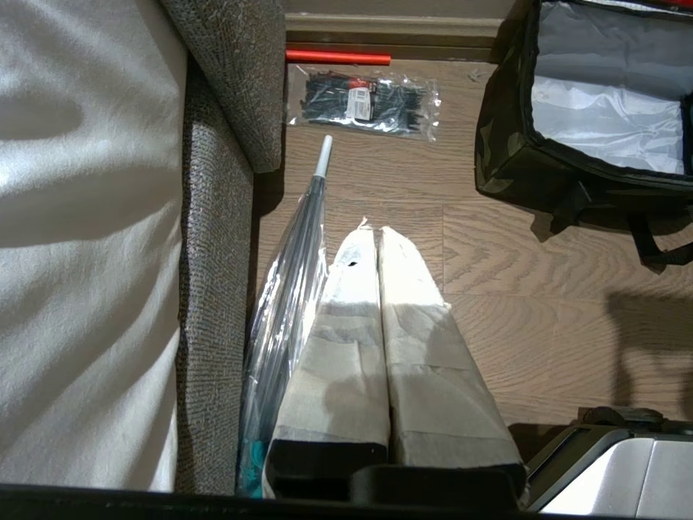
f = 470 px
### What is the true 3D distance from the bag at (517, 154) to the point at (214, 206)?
375 millimeters.

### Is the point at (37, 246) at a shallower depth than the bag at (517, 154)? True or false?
True.

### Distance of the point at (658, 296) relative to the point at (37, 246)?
753 millimeters.

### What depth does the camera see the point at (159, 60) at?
281 millimeters.

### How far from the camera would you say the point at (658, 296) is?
674 millimeters.

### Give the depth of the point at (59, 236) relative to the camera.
192 millimeters.

